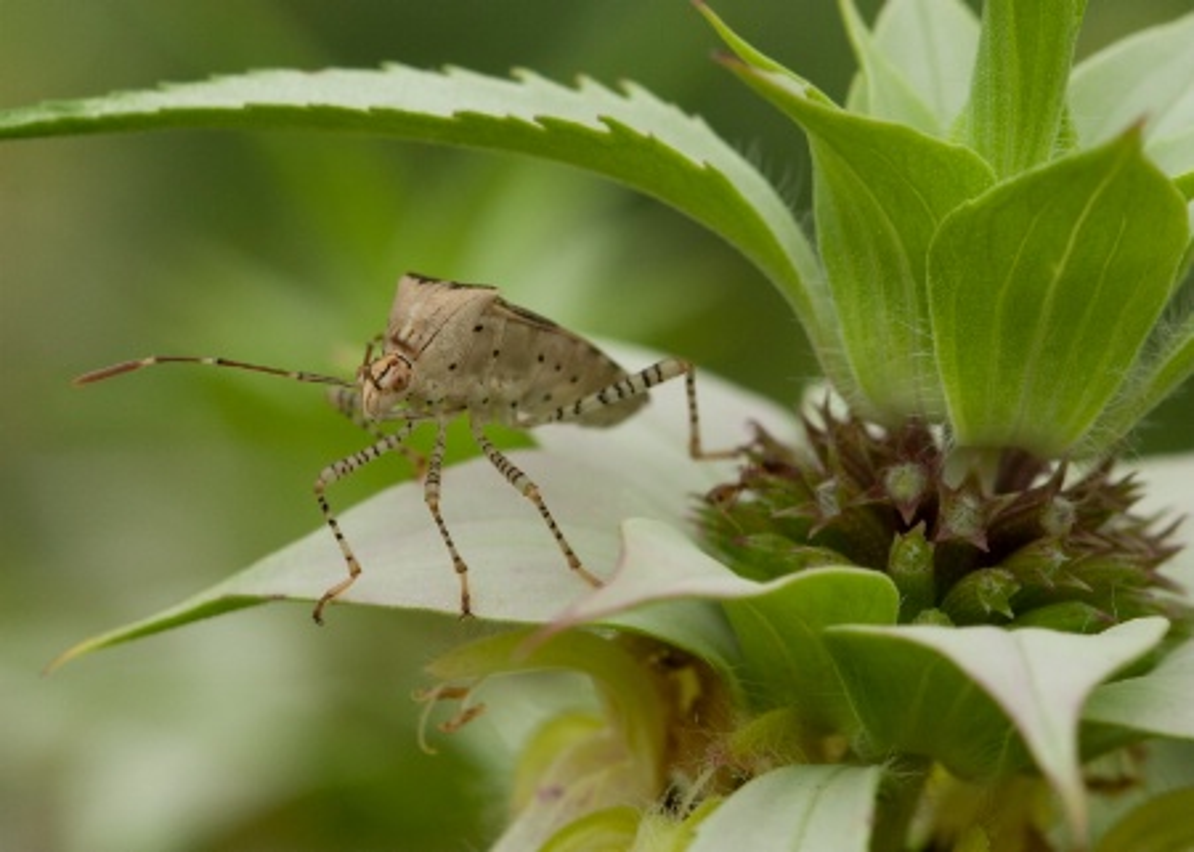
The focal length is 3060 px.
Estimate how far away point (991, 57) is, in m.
0.10
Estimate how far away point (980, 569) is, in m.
0.11
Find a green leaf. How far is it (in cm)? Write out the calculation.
Pixel: (508, 526)
Edges: (62, 659), (789, 431)
Size in pixels = √((789 - 62)² + (659 - 431)²) = 762 px
Physical size ≈ 2.8 cm
Distance = focal length · physical size / size in pixels = 3060 · 2.8 / 762 = 11.2 cm
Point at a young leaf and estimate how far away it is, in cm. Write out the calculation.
Pixel: (879, 237)
Edges: (855, 115), (908, 415)
Size in pixels = √((908 - 855)² + (415 - 115)²) = 305 px
Physical size ≈ 1.0 cm
Distance = focal length · physical size / size in pixels = 3060 · 1.0 / 305 = 10.0 cm
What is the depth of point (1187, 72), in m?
0.11
